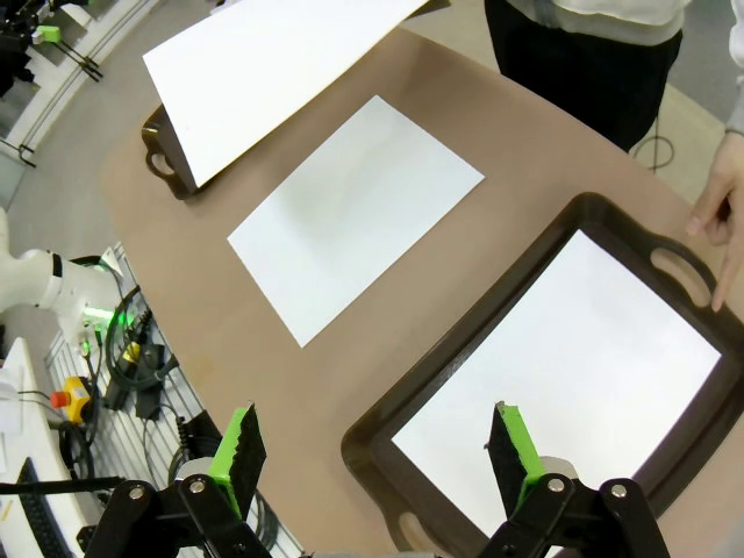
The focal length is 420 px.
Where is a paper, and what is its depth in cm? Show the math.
Location: (378, 185)
Endpoints: (263, 291), (430, 136)
Size in pixels = √((430 − 263)² + (291 − 136)²) = 228 px
Actual size ≈ 29.2 cm
Distance from the camera = focal length × actual size ÷ size in pixels = 420 × 29.2 ÷ 228 = 53.8 cm
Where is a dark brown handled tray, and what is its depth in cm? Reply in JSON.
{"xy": [391, 479], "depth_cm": 41.0}
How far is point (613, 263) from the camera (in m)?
0.391
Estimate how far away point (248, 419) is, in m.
0.128
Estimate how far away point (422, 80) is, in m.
0.537
